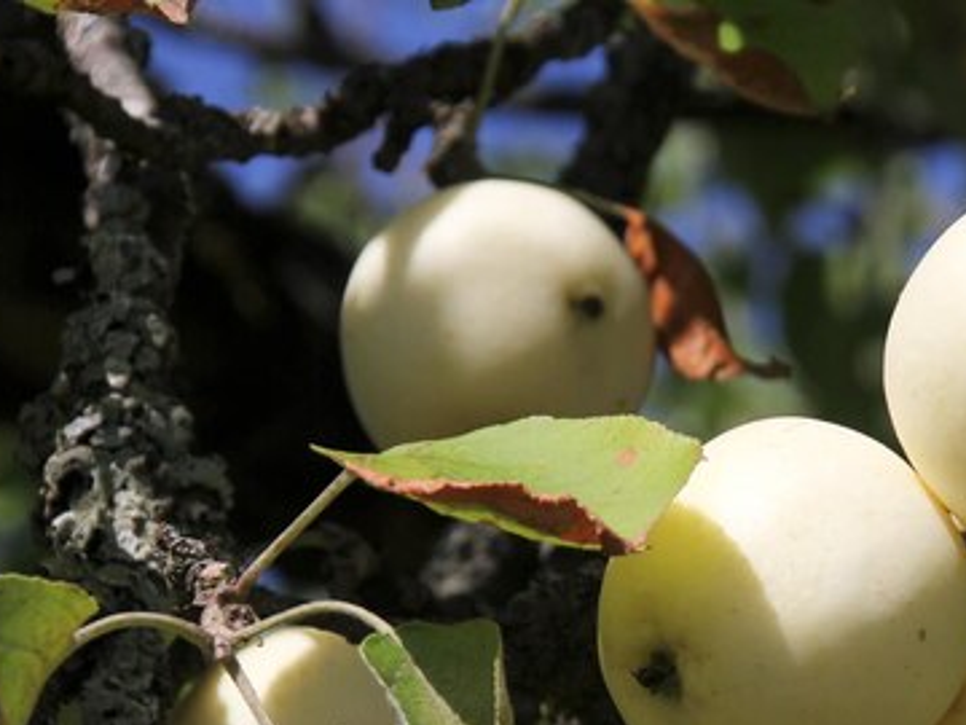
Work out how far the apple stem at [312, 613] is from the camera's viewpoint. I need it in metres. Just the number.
0.588
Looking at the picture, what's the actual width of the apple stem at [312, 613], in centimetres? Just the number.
0.2
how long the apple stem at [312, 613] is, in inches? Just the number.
0.9
